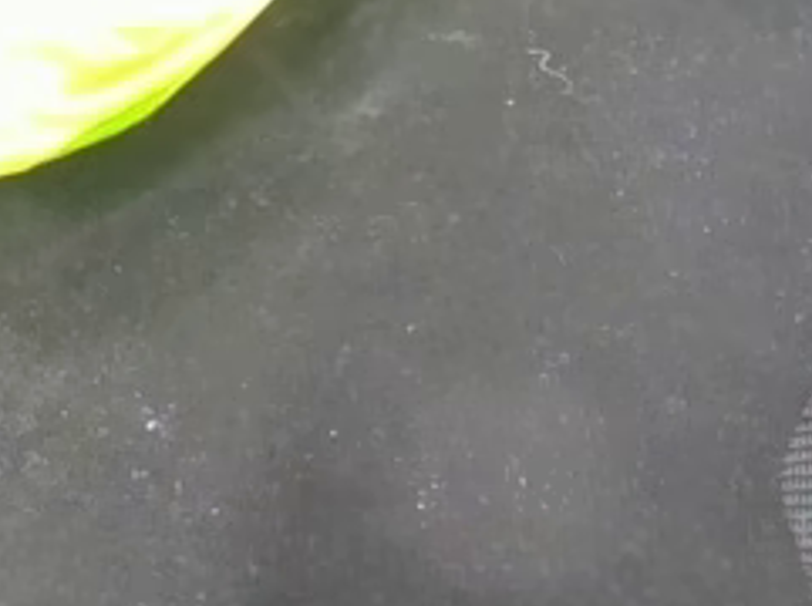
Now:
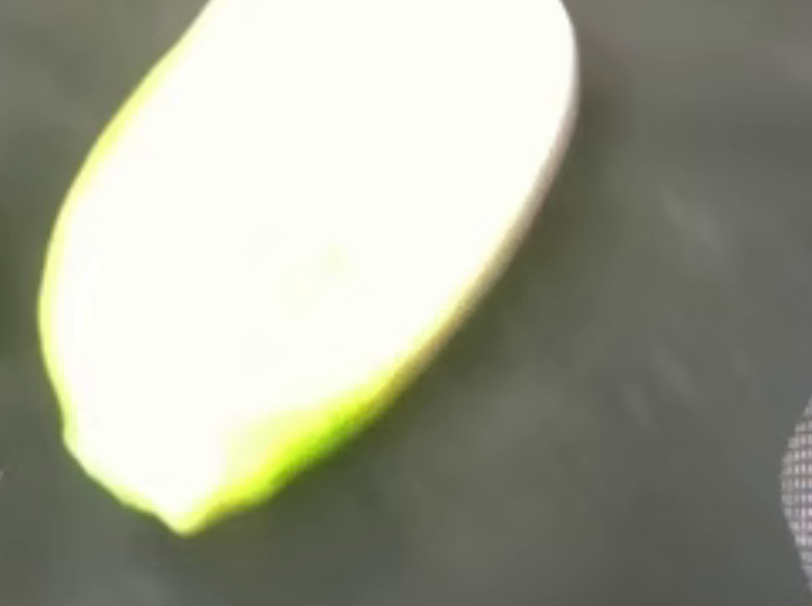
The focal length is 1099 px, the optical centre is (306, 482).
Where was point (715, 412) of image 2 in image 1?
[590, 104]
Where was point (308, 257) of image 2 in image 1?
out of view
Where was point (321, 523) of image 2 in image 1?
[130, 223]
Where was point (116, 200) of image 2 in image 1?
out of view
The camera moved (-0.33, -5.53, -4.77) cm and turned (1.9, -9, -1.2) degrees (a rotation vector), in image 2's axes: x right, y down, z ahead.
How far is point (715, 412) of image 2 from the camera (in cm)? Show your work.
In image 1: (590, 104)
Lens distortion: small
With the camera's turn undone = (590, 104) rotated by (-1.9, 9, 1.2) degrees = (787, 133)
Shift in y = 133 - 412 = -279 px
Pixels from centre = 133 - 482 = -349 px
Depth = (focal length * move down - pixels from centre * move ahead) / shift = (1099 * (-5.53) - (-349) * (-4.77)) / (-279) = (-6077.47 - 1664.73) / (-279) = -7742.2 / (-279) = 27.7 cm
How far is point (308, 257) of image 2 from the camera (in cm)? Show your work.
In image 1: out of view, so can't triangulate
Depth ~ 23.7 cm
